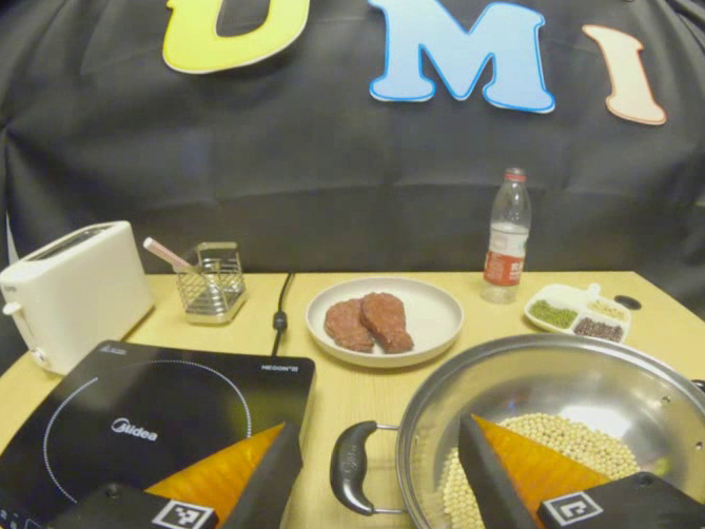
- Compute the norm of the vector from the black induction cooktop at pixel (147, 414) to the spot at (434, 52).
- About 29.3 in apart.
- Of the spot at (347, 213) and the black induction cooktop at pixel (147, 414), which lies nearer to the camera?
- That's the black induction cooktop at pixel (147, 414).
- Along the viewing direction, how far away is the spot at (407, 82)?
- The camera is 20.9 in from the spot at (407, 82).
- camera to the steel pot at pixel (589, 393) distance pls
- Somewhere near 10.2 in.
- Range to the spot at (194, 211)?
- Maybe 24.5 in.
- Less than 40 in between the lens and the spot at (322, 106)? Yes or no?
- Yes
